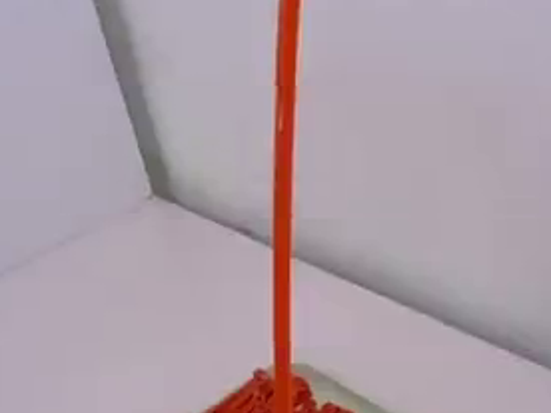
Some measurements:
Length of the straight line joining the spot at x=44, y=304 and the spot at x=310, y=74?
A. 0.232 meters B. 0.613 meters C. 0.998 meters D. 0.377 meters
D
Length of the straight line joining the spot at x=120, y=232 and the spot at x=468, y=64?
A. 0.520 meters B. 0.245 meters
A
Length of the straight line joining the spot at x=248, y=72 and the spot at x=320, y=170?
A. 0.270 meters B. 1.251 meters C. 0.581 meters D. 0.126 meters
D
